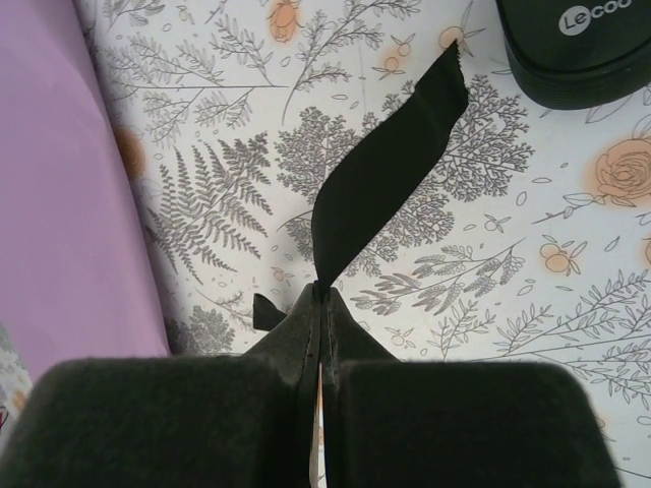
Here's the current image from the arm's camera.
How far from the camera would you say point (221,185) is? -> 28.3 centimeters
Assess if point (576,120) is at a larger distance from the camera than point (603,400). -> No
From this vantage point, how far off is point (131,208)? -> 31.0 centimeters
